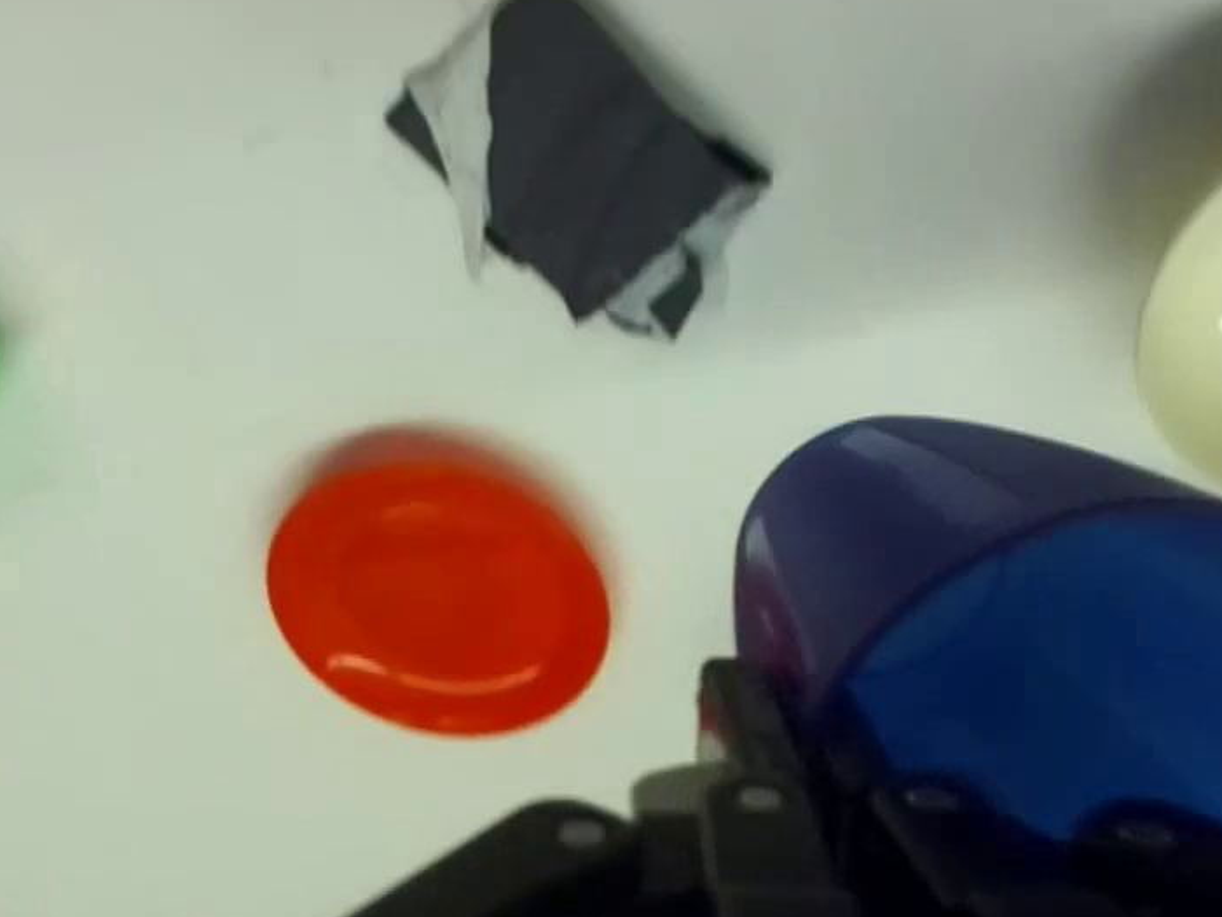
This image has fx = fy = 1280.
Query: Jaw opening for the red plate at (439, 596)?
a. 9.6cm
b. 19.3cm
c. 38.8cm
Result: a
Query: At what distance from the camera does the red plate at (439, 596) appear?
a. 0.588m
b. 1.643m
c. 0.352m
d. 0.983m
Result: c
